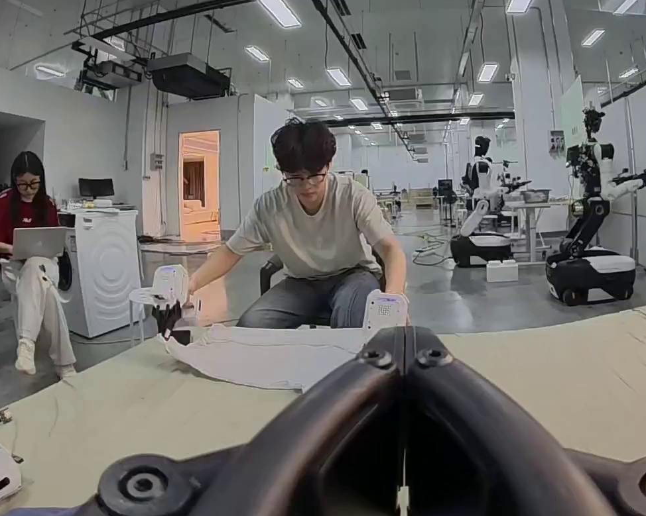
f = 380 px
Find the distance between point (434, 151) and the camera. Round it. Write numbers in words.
twenty-four feet
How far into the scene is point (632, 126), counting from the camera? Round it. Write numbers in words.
eight feet
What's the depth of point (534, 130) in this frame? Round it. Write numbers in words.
seventeen feet
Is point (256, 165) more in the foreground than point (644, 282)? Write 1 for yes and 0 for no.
0
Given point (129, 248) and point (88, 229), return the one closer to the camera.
point (88, 229)
